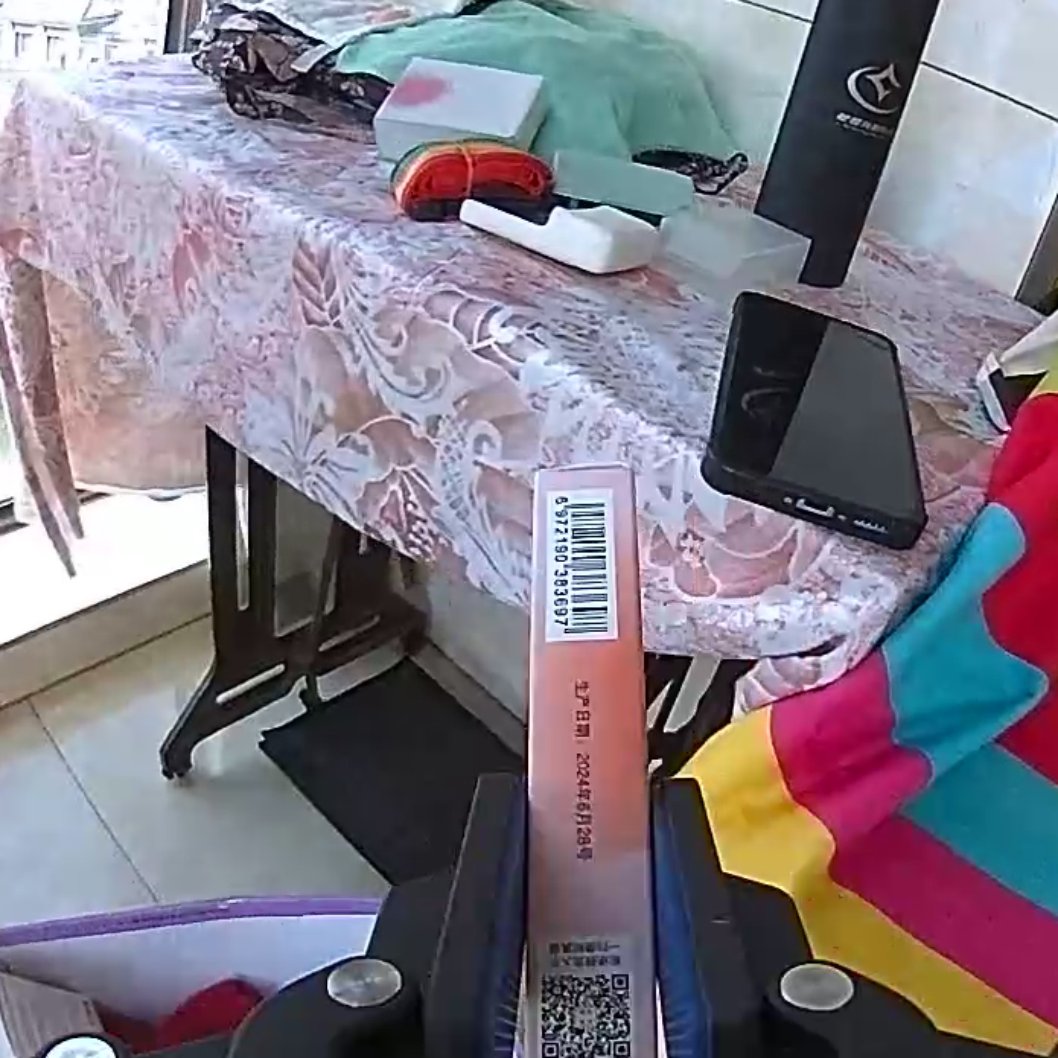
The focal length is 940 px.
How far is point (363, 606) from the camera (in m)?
1.10
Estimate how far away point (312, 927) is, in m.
0.35
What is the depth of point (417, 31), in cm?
57.4
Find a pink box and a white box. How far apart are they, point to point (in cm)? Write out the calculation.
Pink box: pixel (591, 894), depth ≈ 11.4 cm
White box: pixel (439, 96), depth ≈ 50.8 cm
Offset across the image ≈ 32.9 cm
Depth offset = 50.8 - 11.4 = 39.4 cm
Total distance = √(offset across the image² + depth offset²) = √(32.9² + 39.4²) = 51.3 cm
